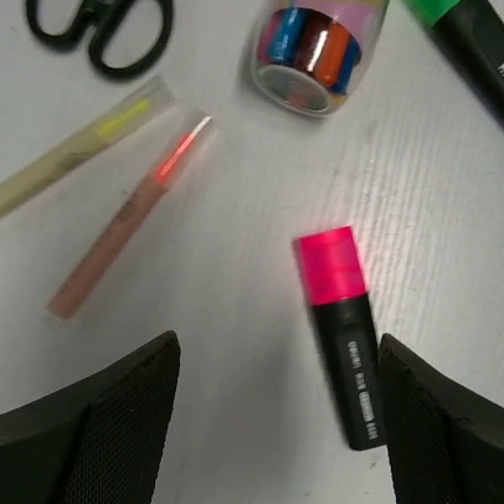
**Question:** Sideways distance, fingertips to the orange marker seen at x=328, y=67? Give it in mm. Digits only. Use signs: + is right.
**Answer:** 18

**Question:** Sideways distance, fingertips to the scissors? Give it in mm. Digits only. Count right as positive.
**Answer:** -81

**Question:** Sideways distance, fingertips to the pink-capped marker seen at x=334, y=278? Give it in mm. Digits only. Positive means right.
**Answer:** 23

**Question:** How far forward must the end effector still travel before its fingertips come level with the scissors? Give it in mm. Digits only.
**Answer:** 154

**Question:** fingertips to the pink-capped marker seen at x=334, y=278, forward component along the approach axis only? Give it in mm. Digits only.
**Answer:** 62

